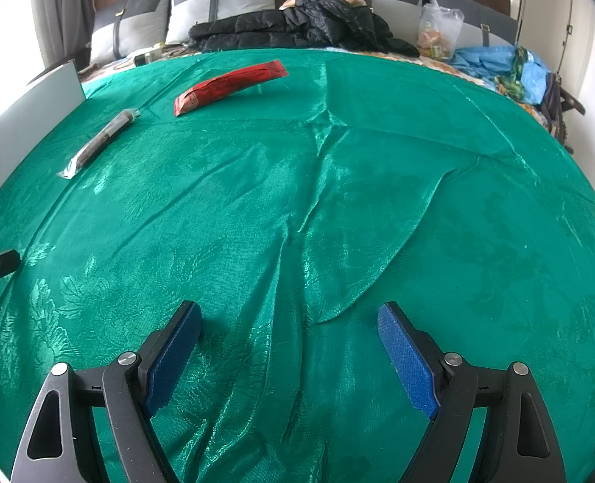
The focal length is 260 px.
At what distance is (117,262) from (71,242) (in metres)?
0.060

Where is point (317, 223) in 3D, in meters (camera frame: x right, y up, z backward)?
(0.012, 0.011, -0.158)

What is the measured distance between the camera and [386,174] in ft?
0.614

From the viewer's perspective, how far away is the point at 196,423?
8.9 centimetres

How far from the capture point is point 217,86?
0.248m

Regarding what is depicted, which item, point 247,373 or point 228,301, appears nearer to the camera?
point 247,373

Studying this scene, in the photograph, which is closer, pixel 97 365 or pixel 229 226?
pixel 97 365

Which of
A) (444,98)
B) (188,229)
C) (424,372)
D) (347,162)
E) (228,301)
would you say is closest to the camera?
(424,372)

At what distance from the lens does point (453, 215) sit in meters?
0.164

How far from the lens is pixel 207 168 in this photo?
0.622 ft

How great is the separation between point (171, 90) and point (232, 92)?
0.415 ft

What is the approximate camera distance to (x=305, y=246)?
0.483 feet

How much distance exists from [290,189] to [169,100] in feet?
0.817

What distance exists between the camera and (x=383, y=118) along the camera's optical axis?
0.245 m

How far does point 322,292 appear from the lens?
0.428 feet

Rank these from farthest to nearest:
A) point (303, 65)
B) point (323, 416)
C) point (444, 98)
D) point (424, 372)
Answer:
1. point (303, 65)
2. point (444, 98)
3. point (323, 416)
4. point (424, 372)

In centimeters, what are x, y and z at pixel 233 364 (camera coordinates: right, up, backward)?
(-2.8, -5.6, -10.7)

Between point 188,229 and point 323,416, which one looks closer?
point 323,416

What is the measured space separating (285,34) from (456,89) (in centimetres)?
69.7

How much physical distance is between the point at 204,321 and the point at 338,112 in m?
0.235

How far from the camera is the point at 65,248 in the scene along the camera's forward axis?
0.459ft

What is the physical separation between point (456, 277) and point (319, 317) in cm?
8.6

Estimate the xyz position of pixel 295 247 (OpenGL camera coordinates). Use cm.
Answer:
(-0.1, -0.3, -14.7)
